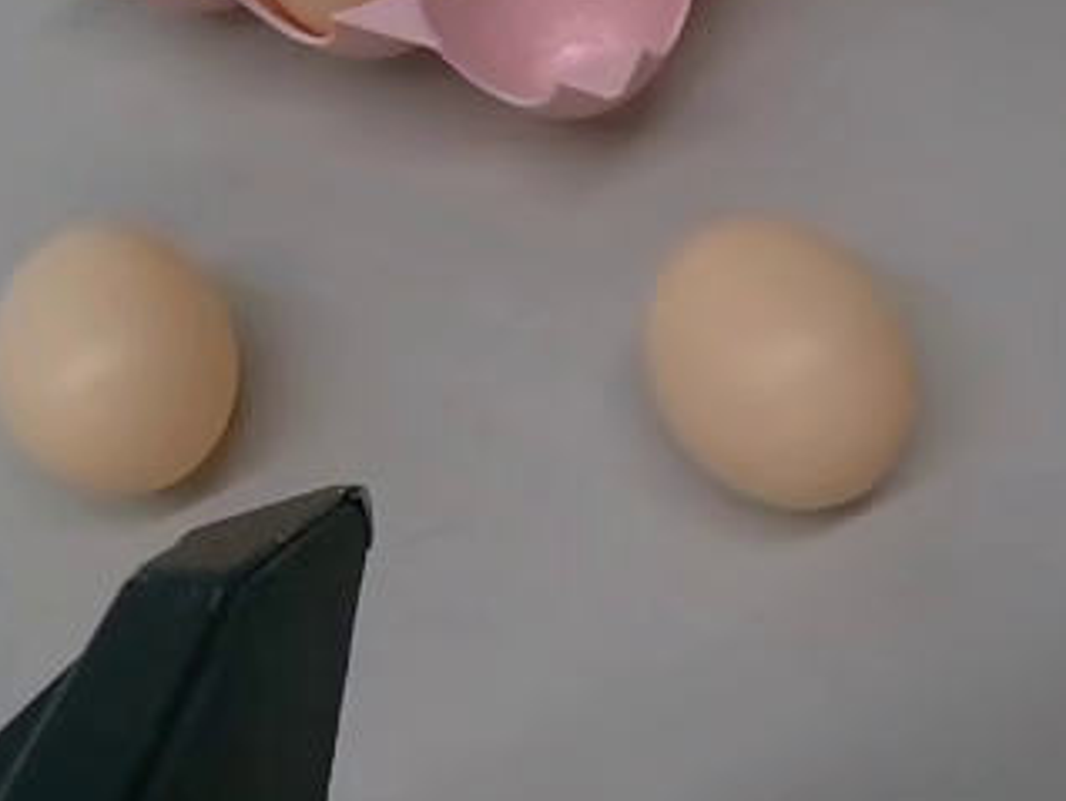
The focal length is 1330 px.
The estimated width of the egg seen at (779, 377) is 4 cm.
